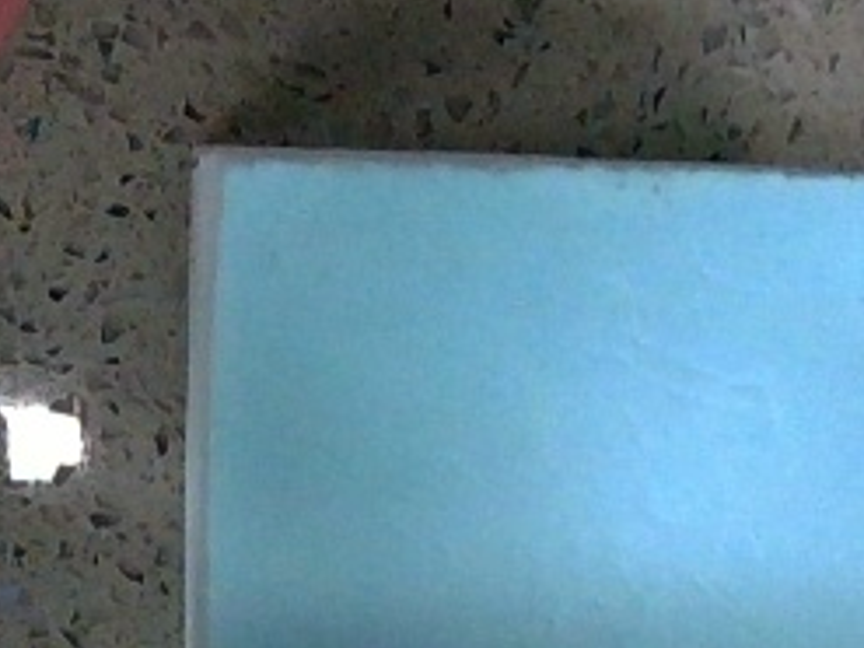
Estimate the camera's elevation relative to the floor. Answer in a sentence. The camera is 14.4 cm above the floor.
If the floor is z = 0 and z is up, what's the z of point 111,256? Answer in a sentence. Relative to the floor, the height of point 111,256 is 0.0 cm.
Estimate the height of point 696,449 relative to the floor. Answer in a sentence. Point 696,449 is 5.9 cm above the floor.
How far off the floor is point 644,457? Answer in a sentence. Point 644,457 is 5.9 cm above the floor.
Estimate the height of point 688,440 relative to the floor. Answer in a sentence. Relative to the floor, the height of point 688,440 is 5.9 cm.
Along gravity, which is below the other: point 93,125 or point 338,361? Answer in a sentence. Of point 93,125 and point 338,361, point 93,125 is lower.
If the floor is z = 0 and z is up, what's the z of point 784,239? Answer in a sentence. Measured up from the floor, point 784,239 is at 5.9 cm.
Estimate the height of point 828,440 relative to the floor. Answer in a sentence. Relative to the floor, the height of point 828,440 is 5.9 cm.
